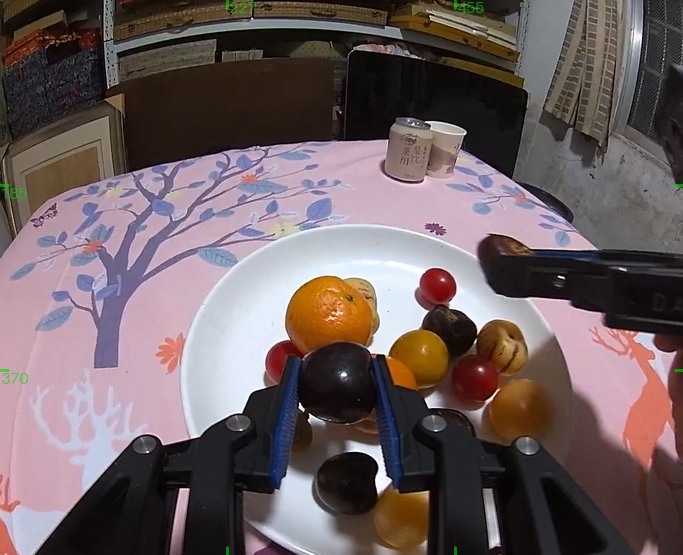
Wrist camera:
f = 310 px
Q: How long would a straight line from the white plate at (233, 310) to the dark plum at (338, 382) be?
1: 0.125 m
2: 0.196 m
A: 1
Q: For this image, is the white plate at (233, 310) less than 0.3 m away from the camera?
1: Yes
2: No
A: 1
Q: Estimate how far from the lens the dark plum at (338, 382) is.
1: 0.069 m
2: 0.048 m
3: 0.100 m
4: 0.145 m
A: 3
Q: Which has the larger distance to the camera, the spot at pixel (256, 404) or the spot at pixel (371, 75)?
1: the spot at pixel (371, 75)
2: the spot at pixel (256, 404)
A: 1
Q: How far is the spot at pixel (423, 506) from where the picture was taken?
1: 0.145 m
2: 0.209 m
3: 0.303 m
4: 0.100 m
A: 4
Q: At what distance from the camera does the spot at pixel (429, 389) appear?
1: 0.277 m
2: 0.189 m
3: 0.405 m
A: 2
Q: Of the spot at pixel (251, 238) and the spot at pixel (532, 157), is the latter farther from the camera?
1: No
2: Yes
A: 2
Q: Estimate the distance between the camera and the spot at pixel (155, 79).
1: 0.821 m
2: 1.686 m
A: 1
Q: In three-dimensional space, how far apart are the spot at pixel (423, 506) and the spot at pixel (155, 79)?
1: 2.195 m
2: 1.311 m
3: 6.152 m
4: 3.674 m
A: 2
